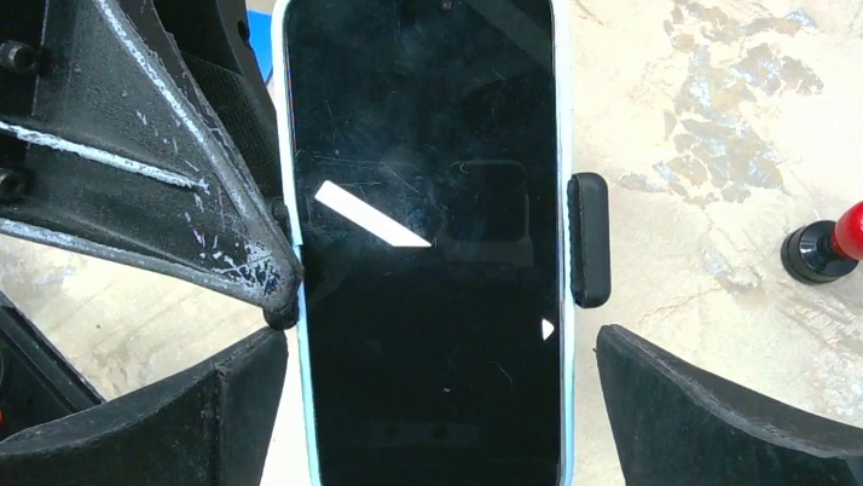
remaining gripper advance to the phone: 43 millimetres
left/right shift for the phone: left 4 millimetres
